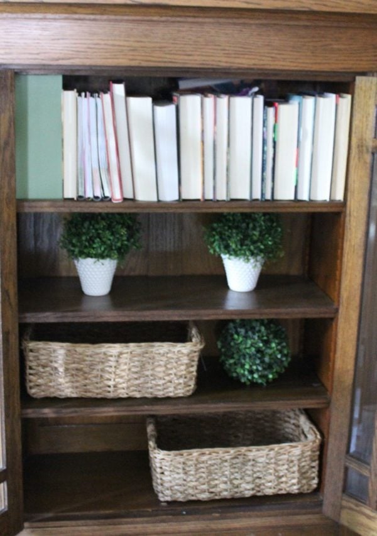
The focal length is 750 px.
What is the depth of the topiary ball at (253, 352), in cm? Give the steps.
Endpoints: (218, 351), (290, 351)
Real span ≈ 18.9 cm
Apparent span = 290 − 218 = 72 px
Depth = focal length × real span ÷ apparent span = 750 × 18.9 ÷ 72 = 196.9 cm
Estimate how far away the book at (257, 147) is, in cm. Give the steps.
Endpoints: (258, 95), (256, 199)
Real span ≈ 24.9 cm
Apparent span = √((258 − 256)² + (199 − 95)²) = 104 px
Depth = focal length × real span ÷ apparent span = 750 × 24.9 ÷ 104 = 179.6 cm
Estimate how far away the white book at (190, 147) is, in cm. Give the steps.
Endpoints: (189, 94), (192, 200)
Real span ≈ 24.9 cm
Apparent span = √((192 − 189)² + (200 − 94)²) = 106 px
Depth = focal length × real span ÷ apparent span = 750 × 24.9 ÷ 106 = 176.2 cm
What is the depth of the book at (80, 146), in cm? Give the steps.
Endpoints: (80, 95), (80, 198)
Real span ≈ 24.1 cm
Apparent span = 198 − 95 = 103 px
Depth = focal length × real span ÷ apparent span = 750 × 24.1 ÷ 103 = 175.5 cm
